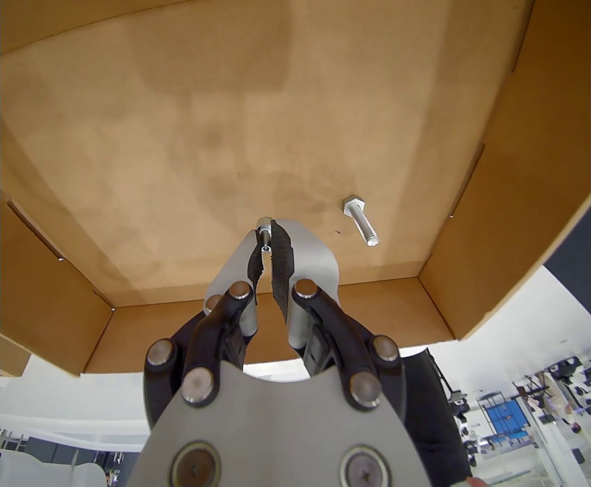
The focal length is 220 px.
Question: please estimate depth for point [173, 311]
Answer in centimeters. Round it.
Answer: around 21 cm

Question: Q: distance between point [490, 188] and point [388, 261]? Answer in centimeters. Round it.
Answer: around 9 cm

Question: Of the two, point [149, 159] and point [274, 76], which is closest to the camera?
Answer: point [274, 76]

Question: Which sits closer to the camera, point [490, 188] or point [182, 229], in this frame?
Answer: point [490, 188]

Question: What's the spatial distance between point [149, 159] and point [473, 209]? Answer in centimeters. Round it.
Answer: around 20 cm

